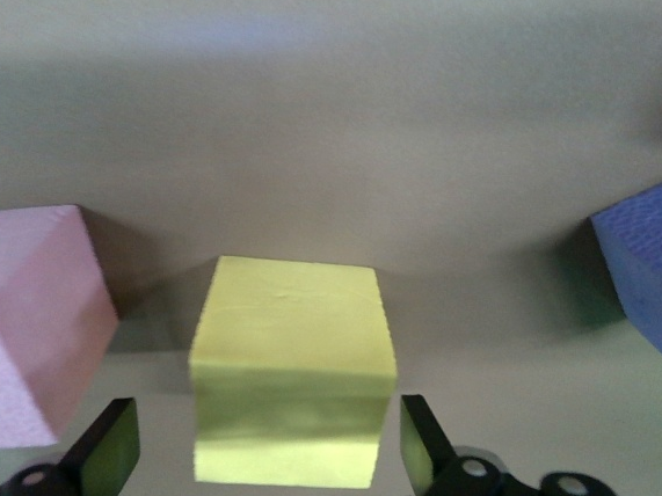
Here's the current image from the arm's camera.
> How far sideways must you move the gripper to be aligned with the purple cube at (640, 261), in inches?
Estimate: 4.9 inches to the right.
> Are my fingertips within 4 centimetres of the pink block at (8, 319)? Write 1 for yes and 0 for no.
0
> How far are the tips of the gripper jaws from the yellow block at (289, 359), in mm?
Around 39 millimetres to the yellow block at (289, 359).
